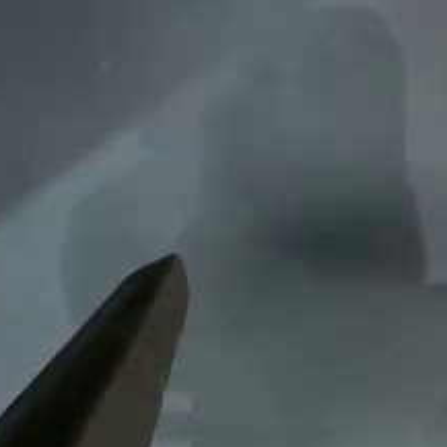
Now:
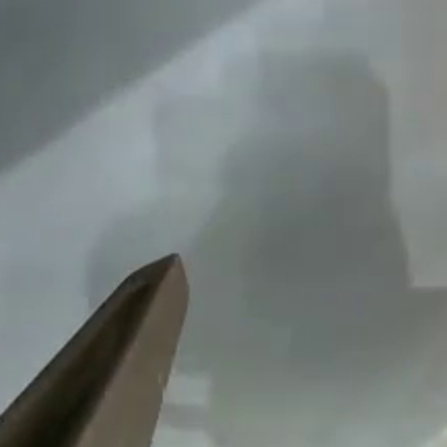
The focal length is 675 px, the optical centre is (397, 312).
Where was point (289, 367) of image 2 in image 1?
out of view
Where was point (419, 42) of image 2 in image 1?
[421, 101]
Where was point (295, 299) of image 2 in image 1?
[281, 410]
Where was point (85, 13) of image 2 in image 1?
[31, 71]
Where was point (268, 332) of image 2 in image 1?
out of view
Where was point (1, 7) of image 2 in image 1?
out of view
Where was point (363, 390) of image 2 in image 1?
out of view
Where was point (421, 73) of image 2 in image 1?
[424, 138]
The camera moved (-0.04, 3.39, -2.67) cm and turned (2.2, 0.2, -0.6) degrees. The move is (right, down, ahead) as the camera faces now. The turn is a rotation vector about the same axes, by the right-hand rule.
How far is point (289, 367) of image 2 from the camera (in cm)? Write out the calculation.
Match in image 1: out of view, so can't triangulate
Depth by eye ≈ 18.9 cm
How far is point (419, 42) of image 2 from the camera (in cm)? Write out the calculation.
Match in image 1: (421, 101)
Lens distortion: small
With the camera's turn undone = (421, 101) rotated by (-2.2, -0.2, 0.6) degrees = (420, 129)
Parallax in y = 129 - 42 = 87 px
Pixels from centre = 129 - 312 = -183 px
Depth = (focal length * move down - pixels from centre * move ahead) / parallax = (675 * 3.39 - (-183) * (-2.67)) / 87 = (2288.25 - 488.61) / 87 = 1799.64 / 87 = 20.7 cm
